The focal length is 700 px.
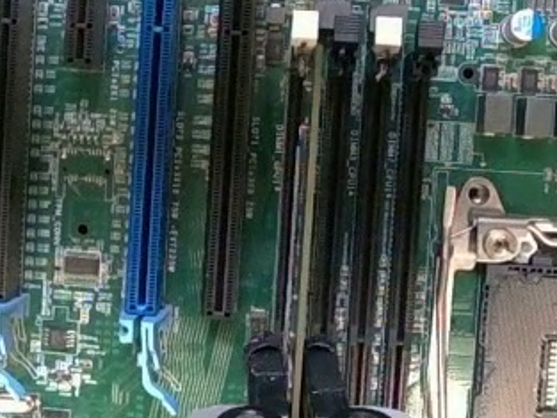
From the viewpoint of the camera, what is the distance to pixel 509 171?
192mm

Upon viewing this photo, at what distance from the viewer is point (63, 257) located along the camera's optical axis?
7.63 inches

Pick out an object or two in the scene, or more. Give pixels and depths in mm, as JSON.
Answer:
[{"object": "ram", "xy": [301, 232], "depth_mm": 191}]

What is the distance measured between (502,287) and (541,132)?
0.042 meters

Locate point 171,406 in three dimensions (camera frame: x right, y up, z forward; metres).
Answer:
(-0.027, -0.050, 0.181)

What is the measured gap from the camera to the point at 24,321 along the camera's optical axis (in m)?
0.195

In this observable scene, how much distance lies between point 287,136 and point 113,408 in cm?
9.0

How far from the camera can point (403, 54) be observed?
18.7 cm

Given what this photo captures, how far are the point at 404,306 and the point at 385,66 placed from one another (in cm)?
6.4

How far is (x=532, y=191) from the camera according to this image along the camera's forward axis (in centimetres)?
19.2

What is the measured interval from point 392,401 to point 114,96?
0.112 meters

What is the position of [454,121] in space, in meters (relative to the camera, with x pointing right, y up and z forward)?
(0.047, 0.024, 0.191)

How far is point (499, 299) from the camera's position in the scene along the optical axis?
19.3 centimetres

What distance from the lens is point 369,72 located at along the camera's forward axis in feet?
0.611

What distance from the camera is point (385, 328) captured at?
193 millimetres
